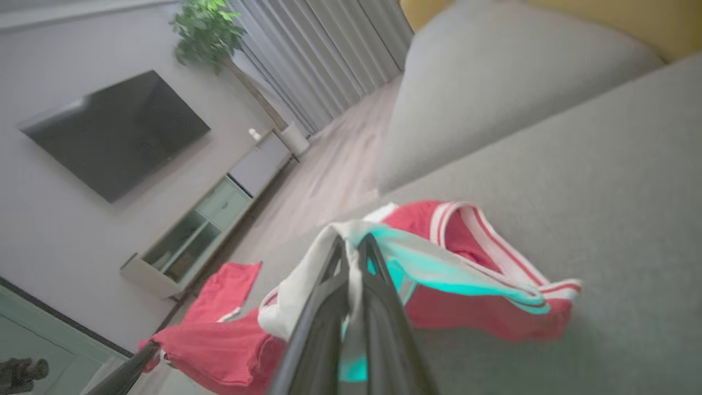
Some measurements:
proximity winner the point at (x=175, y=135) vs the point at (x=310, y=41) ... the point at (x=175, y=135)
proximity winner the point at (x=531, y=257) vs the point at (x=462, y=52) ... the point at (x=531, y=257)
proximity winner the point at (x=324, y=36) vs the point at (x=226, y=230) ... the point at (x=226, y=230)
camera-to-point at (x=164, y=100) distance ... 2.45 meters
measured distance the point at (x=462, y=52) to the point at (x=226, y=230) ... 2.08 meters
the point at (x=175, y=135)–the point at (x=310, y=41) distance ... 2.07 meters
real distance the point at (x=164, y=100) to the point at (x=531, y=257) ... 3.13 meters
